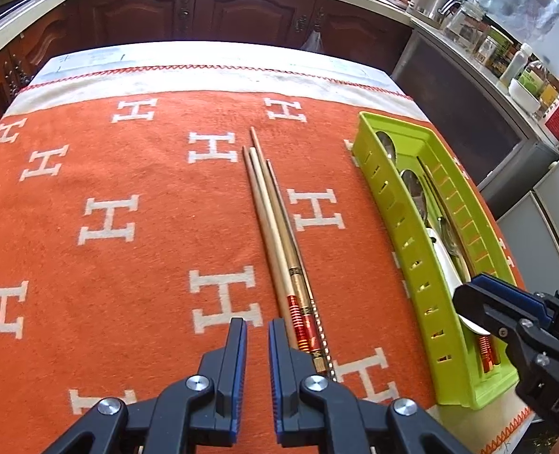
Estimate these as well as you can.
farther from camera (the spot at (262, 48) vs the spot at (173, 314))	the spot at (262, 48)
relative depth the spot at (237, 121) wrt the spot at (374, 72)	-225 millimeters
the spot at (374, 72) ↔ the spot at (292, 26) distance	440 millimeters
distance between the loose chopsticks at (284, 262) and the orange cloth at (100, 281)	134 millimeters
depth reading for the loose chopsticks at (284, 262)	211 millimeters
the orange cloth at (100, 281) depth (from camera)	171 millimeters
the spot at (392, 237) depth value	255 millimeters
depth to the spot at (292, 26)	778 millimeters
